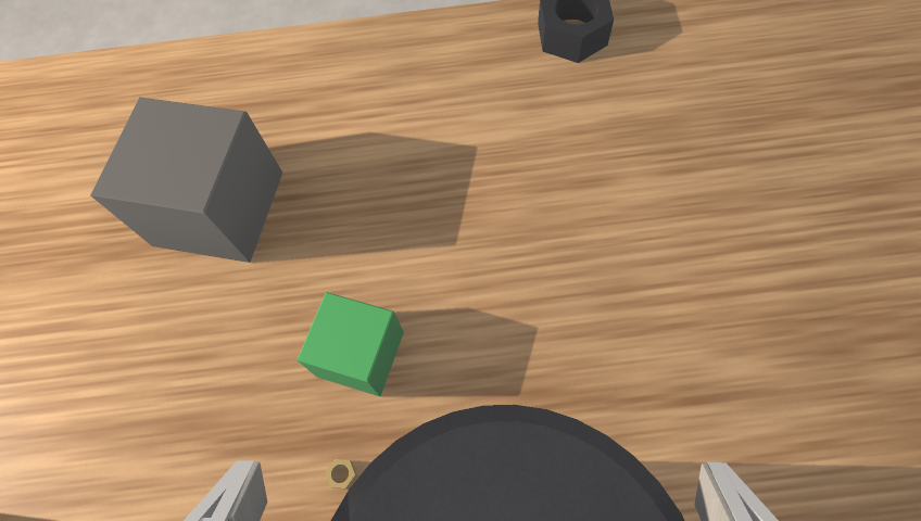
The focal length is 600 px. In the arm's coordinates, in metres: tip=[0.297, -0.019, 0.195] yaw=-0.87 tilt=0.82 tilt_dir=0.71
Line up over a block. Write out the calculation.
Block: pixel (352, 343)
Where the gripper would land, going straight down: (485, 501)
Offset right in the picture ≈ -0.046 m
Offset up in the picture ≈ 0.051 m
Picture right, in the arm's axes = (cos(yaw), sin(yaw)) = (cos(-0.87), sin(-0.87)) = (0.645, -0.764)
Picture up, in the arm's axes = (-sin(yaw), cos(yaw)) = (0.764, 0.645)
Move = offset right × picture right + offset up × picture up = -0.046 × (0.645, -0.764) + 0.051 × (0.764, 0.645) = (0.009, 0.068) m
Goal = tip + move = (0.297, -0.019) + (0.009, 0.068) = (0.306, 0.049) m
Length of the move = √(0.009² + 0.068²) = 0.069 m
Already lined up (within 0.02 m)? 0.069 ≥ 0.02, so no
